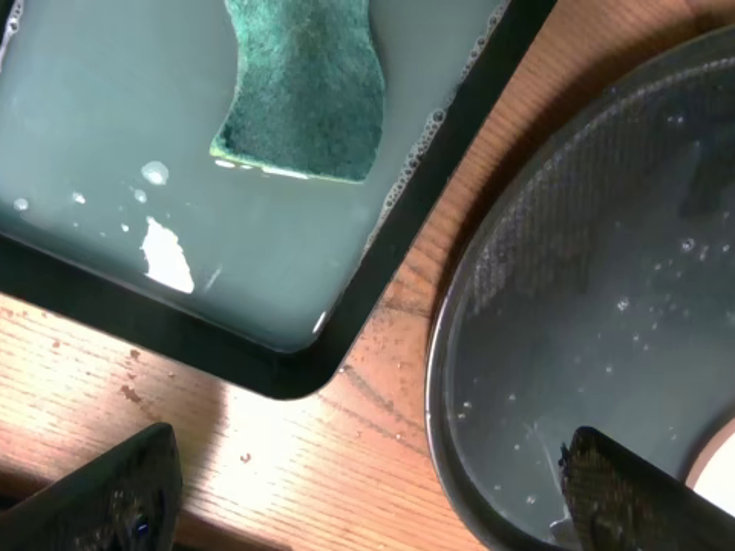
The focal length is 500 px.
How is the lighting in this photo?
Bright light reflects off the wood and the liquid, while the dark objects at the bottom edge are in shadow.
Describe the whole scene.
A dark tray of cloudy liquid with a green sponge in it sits on a wooden surface, next to a round dark container that also seems to hold liquid with small bubbles. Two dark gripper fingers reach in from the bottom edge, and part of a pale round object shows at the right.
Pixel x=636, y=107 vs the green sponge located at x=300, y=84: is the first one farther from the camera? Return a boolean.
True
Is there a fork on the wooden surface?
No, there isn't.
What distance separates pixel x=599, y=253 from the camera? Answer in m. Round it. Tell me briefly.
The camera is separated from pixel x=599, y=253 by 0.27m.
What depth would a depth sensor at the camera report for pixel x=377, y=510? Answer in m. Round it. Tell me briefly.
The depth at pixel x=377, y=510 is 0.31m.
